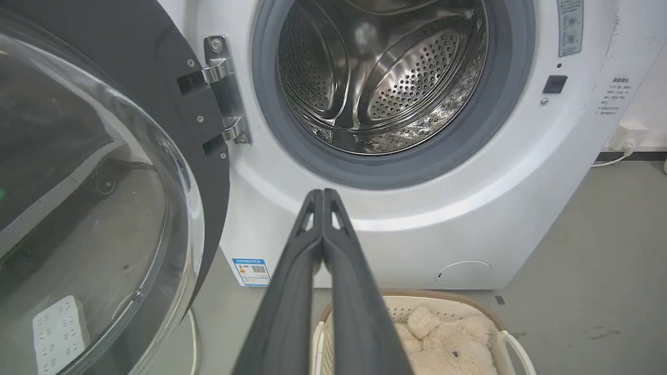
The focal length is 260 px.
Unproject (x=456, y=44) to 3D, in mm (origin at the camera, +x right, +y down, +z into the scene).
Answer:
(314, -337, 619)

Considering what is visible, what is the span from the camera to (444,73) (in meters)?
0.658

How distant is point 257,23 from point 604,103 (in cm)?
43.0

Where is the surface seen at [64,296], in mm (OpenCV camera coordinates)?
(-252, 111, 228)

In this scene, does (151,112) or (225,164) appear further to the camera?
(225,164)

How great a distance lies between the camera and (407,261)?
1.669ft

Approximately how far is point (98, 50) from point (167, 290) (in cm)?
21.9

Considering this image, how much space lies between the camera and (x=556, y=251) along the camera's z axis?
26.13 inches

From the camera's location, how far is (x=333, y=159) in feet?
1.416

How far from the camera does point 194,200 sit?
0.688 ft

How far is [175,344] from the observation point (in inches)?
21.25

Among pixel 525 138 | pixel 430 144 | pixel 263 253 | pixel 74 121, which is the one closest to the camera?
pixel 74 121

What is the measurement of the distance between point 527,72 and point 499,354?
417 millimetres

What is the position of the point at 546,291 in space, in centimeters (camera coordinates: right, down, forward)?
(51.6, 26.5, 58.1)

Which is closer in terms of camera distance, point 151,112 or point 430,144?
point 151,112

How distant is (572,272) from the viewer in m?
0.613

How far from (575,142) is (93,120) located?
52.6cm

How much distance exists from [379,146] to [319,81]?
243mm

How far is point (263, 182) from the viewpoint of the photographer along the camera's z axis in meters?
0.422

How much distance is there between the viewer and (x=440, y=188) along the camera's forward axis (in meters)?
0.414

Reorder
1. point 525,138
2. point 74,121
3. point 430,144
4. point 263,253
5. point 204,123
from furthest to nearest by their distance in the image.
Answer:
point 263,253 > point 430,144 > point 525,138 > point 204,123 > point 74,121

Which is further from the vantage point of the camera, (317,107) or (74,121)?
(317,107)

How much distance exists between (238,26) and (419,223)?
0.396 meters
